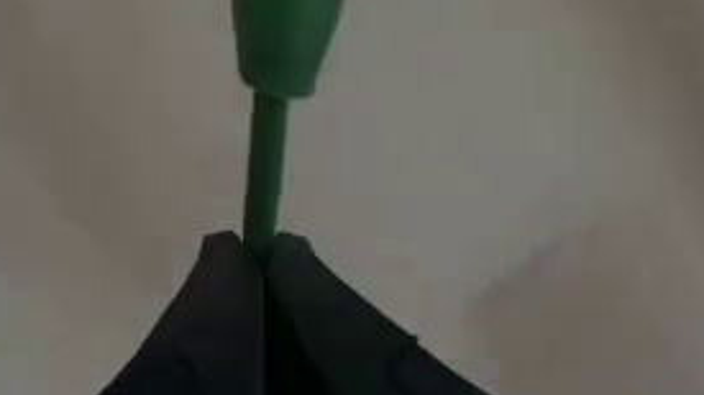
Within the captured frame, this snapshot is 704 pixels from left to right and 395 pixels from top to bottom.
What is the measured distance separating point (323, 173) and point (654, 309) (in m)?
0.088

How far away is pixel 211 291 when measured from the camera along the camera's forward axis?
0.086 metres

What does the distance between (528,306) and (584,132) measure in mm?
42

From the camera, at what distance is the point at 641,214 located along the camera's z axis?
211 millimetres

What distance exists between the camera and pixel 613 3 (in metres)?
0.201

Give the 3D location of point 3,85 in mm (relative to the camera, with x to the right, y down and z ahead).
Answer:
(-70, -22, 157)

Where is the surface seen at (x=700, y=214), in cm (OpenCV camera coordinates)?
(8.0, 0.3, 21.6)

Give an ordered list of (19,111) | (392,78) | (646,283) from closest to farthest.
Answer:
(19,111) → (392,78) → (646,283)

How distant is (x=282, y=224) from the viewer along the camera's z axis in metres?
0.182

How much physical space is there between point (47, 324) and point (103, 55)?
5.7 cm

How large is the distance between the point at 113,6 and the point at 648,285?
0.459ft

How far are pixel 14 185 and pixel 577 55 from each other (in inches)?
5.04

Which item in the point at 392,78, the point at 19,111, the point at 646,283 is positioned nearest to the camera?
the point at 19,111

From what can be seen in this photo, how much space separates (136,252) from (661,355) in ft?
0.419

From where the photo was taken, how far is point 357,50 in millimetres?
182

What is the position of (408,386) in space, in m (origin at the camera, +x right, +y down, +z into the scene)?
(0.004, 0.015, 0.070)

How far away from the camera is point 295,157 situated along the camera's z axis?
18.0 centimetres

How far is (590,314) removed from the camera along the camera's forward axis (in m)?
0.210

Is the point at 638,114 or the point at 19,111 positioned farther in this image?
the point at 638,114

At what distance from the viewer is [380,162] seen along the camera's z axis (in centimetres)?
18.7

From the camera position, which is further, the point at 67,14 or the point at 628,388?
the point at 628,388

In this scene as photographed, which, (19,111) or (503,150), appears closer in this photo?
(19,111)

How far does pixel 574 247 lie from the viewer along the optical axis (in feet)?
0.677
